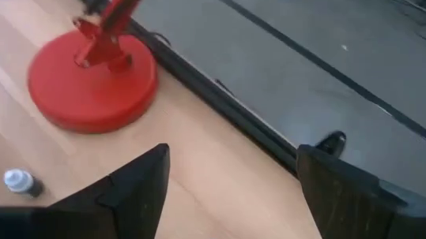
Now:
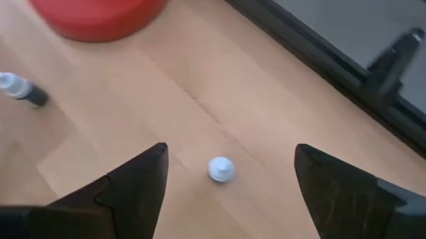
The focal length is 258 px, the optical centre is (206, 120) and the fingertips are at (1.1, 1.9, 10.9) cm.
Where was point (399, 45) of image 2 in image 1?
[329, 141]
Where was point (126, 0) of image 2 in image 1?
[122, 100]
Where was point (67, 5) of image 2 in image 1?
[69, 103]
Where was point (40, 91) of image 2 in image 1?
[38, 182]
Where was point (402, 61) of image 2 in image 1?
[337, 153]
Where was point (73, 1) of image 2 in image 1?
[75, 100]
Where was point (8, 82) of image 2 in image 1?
[17, 179]
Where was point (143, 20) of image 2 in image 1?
[135, 116]
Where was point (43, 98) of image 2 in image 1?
[40, 189]
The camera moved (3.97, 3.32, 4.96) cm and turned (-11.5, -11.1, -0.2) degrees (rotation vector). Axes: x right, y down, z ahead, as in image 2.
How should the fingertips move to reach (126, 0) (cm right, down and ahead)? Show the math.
Match in image 1: (122, 100)
Lens distortion: small
With the camera's turn undone = (122, 100) rotated by (11.5, 11.1, 0.2) degrees = (173, 48)
Shift in y = 48 - 0 = 48 px
Pixels from centre = 48 - 120 = -72 px
Depth = (focal length * move down - pixels from centre * move ahead) / shift = (258 * 3.32 - (-72) * 4.96) / 48 = (856.56 - (-357.12)) / 48 = 1213.68 / 48 = 25.3 cm
Right of the camera = (x - centre x) * depth / focal length = (126 - 206) * 25.3 / 258 = -7.8 cm
Down from the camera = (y - centre y) * depth / focal length = (0 - 120) * 25.3 / 258 = -11.8 cm
Offset = (right, down, depth) - fingertips = (-7.8, -11.8, 25.3) - (1.1, 1.9, 10.9) = (-8.9, -13.7, 14.4) cm
Would the fingertips close on that exact spot? no
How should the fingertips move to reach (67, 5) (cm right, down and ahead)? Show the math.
Match in image 1: (69, 103)
Lens distortion: small
With the camera's turn undone = (69, 103) rotated by (11.5, 11.1, 0.2) degrees = (125, 53)
Shift in x = 125 - 67 = 58 px
Pixels from centre = 125 - 206 = -81 px
Depth = (focal length * move right - pixels from centre * move ahead) / shift = (258 * 3.97 - (-81) * 4.96) / 58 = (1024.26 - (-401.76)) / 58 = 1426.02 / 58 = 24.6 cm
Right of the camera ~ -13.5 cm
Down from the camera ~ -11.1 cm
Offset = (right, down, depth) - fingertips = (-13.5, -11.1, 24.6) - (1.1, 1.9, 10.9) = (-14.6, -13.0, 13.7) cm
Would the fingertips close on that exact spot? no
